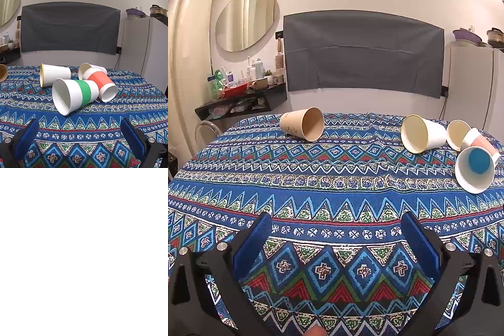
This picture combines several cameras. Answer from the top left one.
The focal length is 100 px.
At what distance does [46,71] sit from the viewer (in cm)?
26.8

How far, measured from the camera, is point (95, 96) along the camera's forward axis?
23.0cm

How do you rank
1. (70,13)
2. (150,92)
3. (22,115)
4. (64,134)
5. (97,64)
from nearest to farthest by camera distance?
(64,134)
(22,115)
(150,92)
(70,13)
(97,64)

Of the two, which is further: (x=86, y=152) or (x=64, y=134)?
(x=64, y=134)

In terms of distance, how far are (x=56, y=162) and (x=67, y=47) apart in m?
1.10

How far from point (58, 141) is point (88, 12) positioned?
1184mm

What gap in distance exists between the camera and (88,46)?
1088 mm

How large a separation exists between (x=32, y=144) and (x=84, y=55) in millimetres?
1100

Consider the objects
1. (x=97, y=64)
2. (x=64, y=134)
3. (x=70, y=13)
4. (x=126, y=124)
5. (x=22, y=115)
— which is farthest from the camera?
(x=97, y=64)

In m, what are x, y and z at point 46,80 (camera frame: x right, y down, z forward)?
(-0.106, -0.012, 0.267)

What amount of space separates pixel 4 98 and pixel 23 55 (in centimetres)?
104.0

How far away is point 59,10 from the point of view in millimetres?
859

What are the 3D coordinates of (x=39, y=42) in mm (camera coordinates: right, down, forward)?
(-495, -483, 989)

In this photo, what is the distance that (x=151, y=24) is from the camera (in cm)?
57.8

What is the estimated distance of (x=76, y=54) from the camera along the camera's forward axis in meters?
1.11

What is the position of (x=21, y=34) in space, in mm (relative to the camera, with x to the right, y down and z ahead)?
(-721, -611, 905)

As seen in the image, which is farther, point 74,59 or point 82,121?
point 74,59

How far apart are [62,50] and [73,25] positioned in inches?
12.69

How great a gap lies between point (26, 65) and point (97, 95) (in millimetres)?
1163

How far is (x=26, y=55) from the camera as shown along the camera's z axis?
103.1 cm

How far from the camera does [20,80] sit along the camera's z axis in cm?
32.3

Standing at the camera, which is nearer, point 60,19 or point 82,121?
point 82,121

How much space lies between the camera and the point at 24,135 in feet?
0.22
